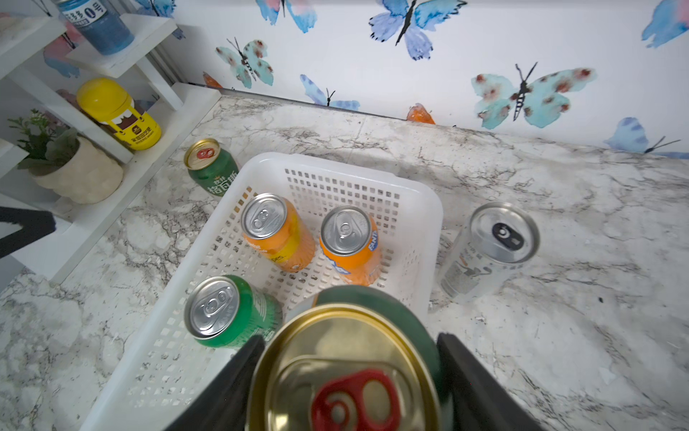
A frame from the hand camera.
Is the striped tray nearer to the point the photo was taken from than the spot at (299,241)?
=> The camera can't see the striped tray from here.
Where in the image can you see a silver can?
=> (488,249)
